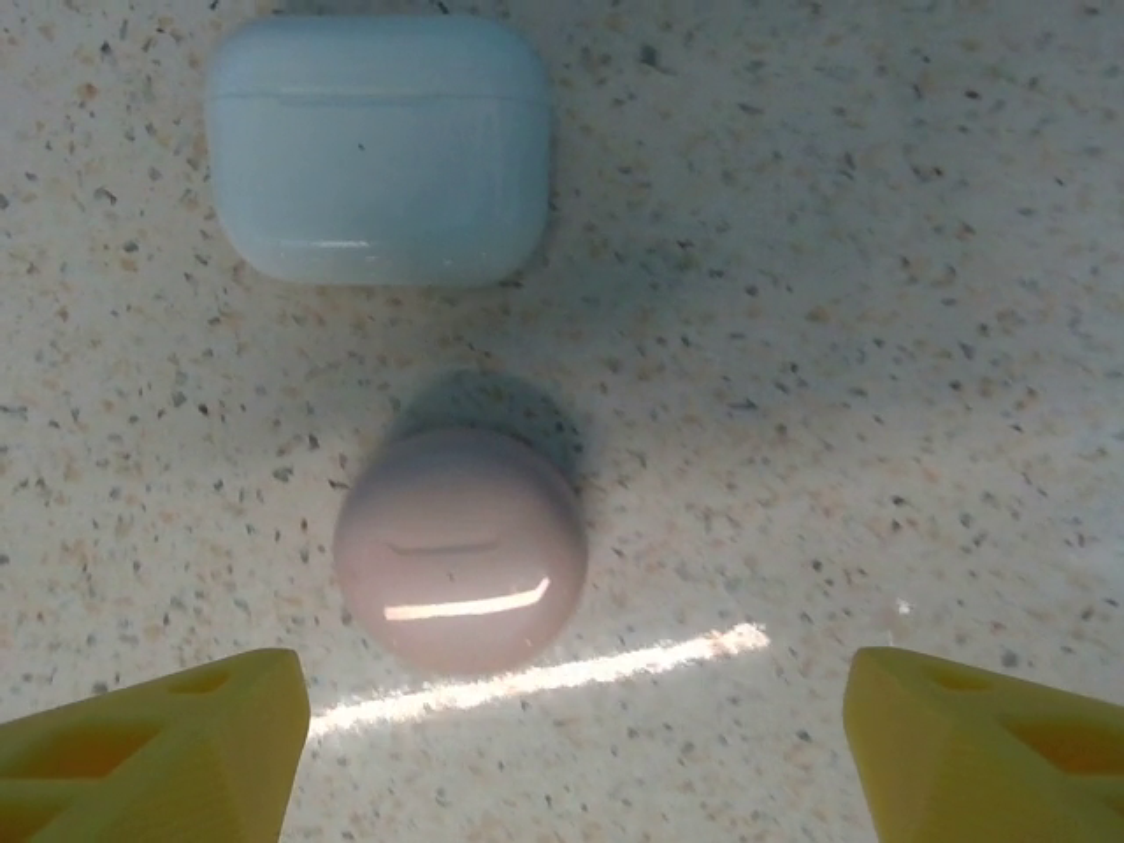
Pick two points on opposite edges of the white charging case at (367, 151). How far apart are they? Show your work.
Real size ≈ 5.8 cm
Endpoints: (209, 151), (548, 151)
Apparent size = 548 - 209 = 339 px
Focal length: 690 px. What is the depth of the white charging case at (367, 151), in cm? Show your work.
Depth = focal length × real size / apparent size = 690 × 5.8 / 339 = 11.8 cm
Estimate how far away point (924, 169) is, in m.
0.128
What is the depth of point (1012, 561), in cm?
14.2
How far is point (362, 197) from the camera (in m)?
0.114
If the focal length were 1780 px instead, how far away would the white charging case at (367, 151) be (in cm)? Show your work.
Depth = focal length × real size / apparent size = 1780 × 5.8 / 339 = 30.5 cm
